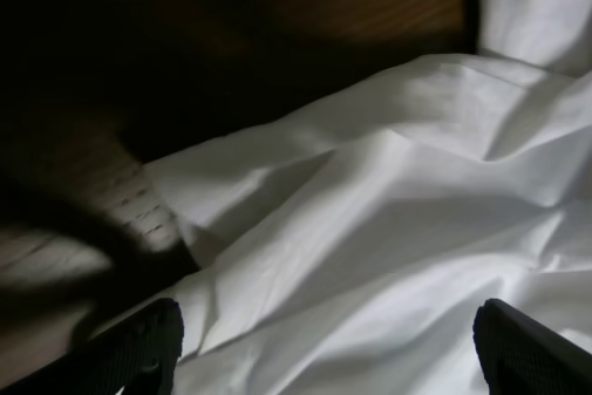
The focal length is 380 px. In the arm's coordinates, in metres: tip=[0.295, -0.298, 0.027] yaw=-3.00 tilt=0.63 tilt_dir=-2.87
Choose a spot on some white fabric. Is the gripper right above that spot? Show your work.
White fabric: at (483, 178)
Where the gripper would land: (273, 266)
Error right in the image ~ 0.088 m
Error up in the image ~ 0.013 m
Image right, in the arm's axes = (cos(yaw), sin(yaw)) = (cos(-3.00), sin(-3.00)) = (-0.990, -0.141)
Image up, in the arm's axes = (-sin(yaw), cos(yaw)) = (0.141, -0.990)
Move = error right * image right + error up * image up = 0.088 * (-0.990, -0.141) + 0.013 * (0.141, -0.990) = (-0.085, -0.025) m
New position = tip + move = (0.295, -0.298) + (-0.085, -0.025) = (0.210, -0.323) m
Distance to move = sqrt((-0.085)**2 + (-0.025)**2) = 0.089 m
Lined up (within 0.02 m)? 0.089 >= 0.02, so no
